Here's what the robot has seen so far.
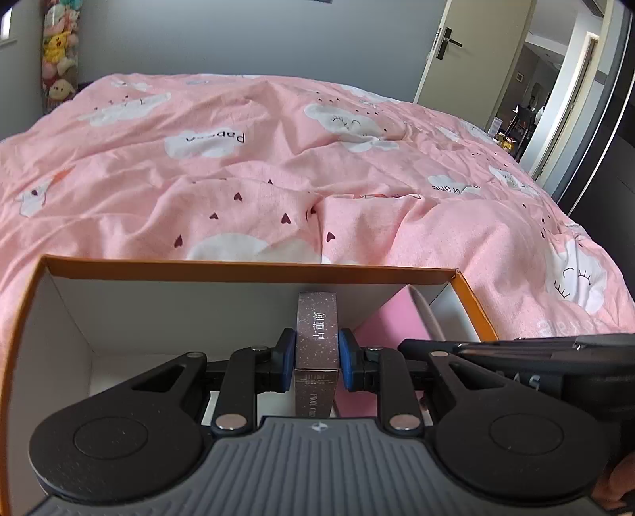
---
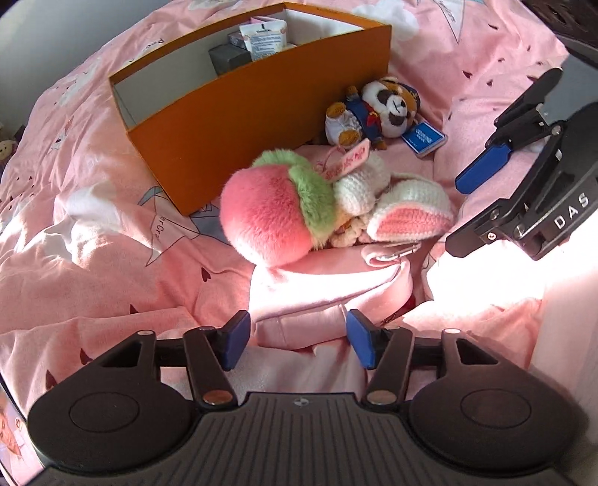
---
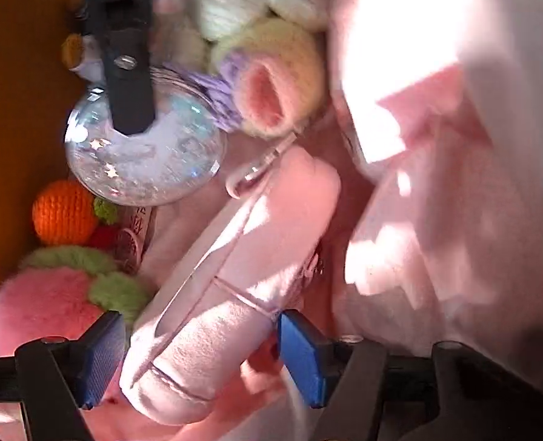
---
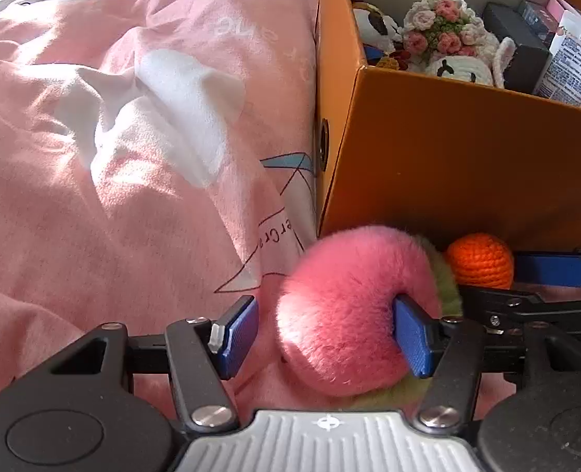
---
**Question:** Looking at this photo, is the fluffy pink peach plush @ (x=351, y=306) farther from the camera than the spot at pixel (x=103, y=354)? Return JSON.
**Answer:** {"estimate": true}

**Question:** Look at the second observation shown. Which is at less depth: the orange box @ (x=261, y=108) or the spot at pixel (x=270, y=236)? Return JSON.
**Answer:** {"estimate": "spot at pixel (x=270, y=236)"}

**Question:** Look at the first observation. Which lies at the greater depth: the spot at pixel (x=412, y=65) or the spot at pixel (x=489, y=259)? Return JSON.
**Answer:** {"estimate": "spot at pixel (x=412, y=65)"}

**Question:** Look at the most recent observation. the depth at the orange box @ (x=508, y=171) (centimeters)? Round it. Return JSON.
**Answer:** {"estimate_cm": 16}

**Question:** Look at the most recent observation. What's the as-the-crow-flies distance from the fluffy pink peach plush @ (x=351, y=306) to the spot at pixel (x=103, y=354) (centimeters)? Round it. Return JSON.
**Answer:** {"estimate_cm": 10}

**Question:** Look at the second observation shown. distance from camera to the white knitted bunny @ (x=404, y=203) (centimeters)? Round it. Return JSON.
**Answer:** {"estimate_cm": 19}

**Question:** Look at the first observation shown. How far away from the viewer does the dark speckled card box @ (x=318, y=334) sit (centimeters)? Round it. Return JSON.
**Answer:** {"estimate_cm": 15}

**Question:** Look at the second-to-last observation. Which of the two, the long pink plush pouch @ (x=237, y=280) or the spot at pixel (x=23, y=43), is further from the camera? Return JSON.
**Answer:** {"estimate": "spot at pixel (x=23, y=43)"}

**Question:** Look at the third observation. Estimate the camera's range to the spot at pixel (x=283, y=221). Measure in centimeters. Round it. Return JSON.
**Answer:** {"estimate_cm": 16}

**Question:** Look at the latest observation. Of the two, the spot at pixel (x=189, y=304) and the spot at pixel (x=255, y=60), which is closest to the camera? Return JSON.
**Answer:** {"estimate": "spot at pixel (x=189, y=304)"}

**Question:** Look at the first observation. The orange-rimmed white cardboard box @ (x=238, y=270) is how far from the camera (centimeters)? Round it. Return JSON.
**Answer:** {"estimate_cm": 17}

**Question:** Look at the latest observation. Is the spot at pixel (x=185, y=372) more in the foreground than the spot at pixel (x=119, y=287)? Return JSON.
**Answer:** {"estimate": true}

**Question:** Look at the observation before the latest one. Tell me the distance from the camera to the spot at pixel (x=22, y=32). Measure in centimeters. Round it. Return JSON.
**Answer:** {"estimate_cm": 22}

